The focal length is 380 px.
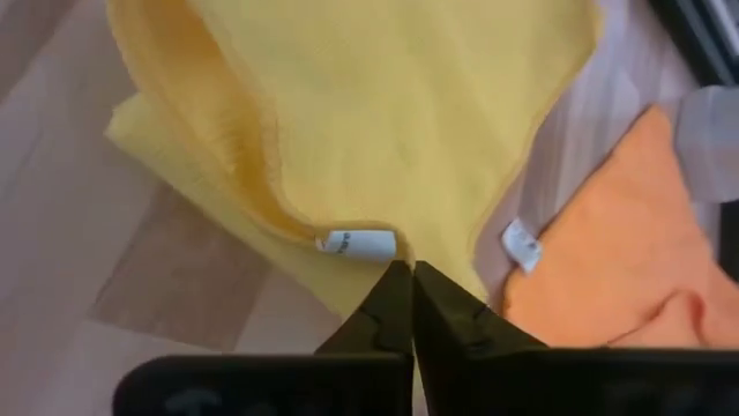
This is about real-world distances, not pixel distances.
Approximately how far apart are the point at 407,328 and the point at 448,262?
0.410 ft

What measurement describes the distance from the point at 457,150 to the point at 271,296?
119mm

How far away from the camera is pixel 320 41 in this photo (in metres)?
0.157

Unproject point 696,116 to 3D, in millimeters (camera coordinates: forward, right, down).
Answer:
(382, 336, -96)

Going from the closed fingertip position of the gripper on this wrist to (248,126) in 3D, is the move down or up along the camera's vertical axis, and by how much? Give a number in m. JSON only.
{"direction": "up", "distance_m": 0.048}

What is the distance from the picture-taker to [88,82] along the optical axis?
0.116 metres

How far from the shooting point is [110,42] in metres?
0.120

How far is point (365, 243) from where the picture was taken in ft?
0.366

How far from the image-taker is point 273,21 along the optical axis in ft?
0.478

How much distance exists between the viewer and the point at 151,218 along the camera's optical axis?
0.403 ft

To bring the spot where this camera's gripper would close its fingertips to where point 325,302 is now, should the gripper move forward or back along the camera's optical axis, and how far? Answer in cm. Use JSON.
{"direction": "forward", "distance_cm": 4.5}

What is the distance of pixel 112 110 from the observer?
119 mm

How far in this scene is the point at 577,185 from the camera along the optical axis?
0.272 metres

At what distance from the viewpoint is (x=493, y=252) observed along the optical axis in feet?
0.707

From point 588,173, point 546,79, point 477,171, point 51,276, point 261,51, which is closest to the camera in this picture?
point 51,276

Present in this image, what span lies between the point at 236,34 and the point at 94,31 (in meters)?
0.044

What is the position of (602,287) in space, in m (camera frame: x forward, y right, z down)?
(0.271, 0.169, 0.056)

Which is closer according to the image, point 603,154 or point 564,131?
point 564,131

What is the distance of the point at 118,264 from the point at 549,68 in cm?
26.2

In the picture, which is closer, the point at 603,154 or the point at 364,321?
the point at 364,321

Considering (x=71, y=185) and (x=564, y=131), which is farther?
(x=564, y=131)

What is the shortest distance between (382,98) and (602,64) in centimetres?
23.8

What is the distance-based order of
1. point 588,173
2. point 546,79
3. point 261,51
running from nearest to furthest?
point 261,51, point 546,79, point 588,173

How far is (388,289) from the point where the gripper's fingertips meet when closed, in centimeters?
2.6

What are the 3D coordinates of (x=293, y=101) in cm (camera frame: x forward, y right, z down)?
(15.0, -3.0, -4.3)

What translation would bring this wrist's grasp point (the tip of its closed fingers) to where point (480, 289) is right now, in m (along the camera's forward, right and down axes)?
(0.096, 0.050, 0.025)

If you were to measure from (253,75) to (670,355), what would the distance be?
0.142 metres
